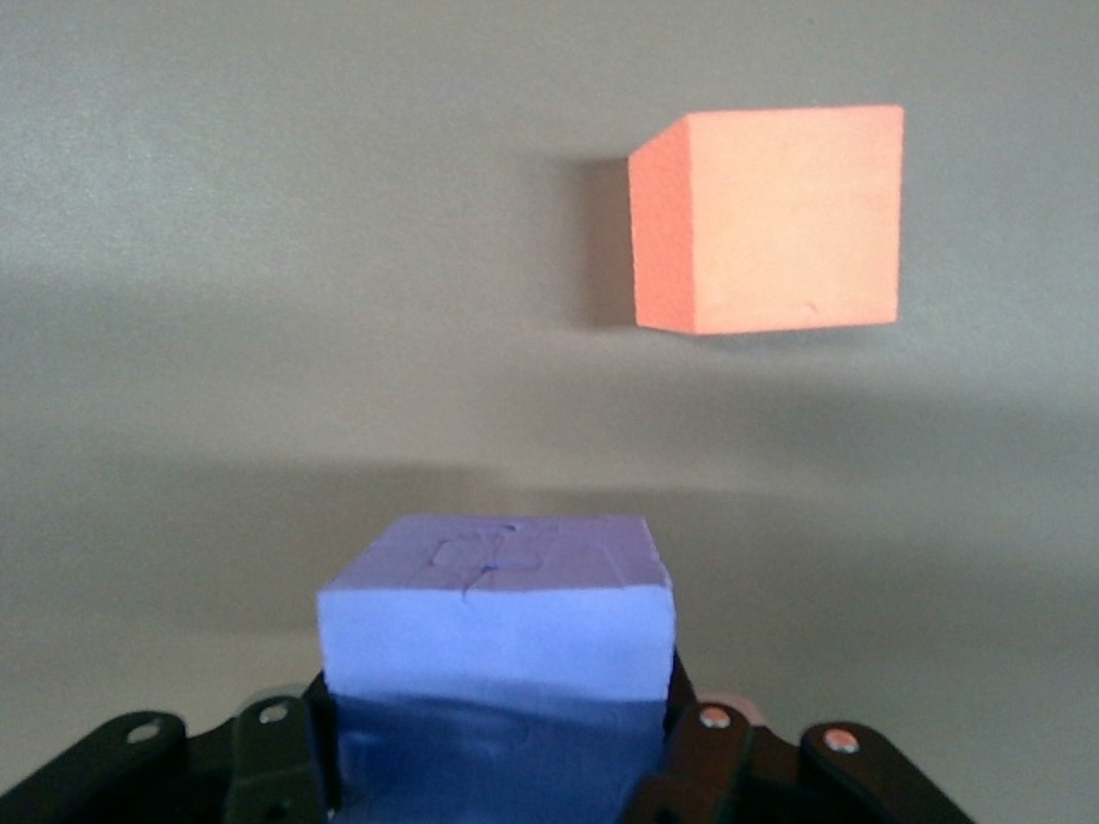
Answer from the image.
Question: Taking depth into account, what's the distance between the purple block at (498,648) and the orange cube at (765,213)?
Answer: 5.2 inches

Question: Does the orange cube have a width larger than 4 inches?
Answer: nope

Question: Pick the farther one: the orange cube or the purple block.
Answer: the orange cube

Question: What does the orange cube measure lengthwise?
Answer: 3.2 inches

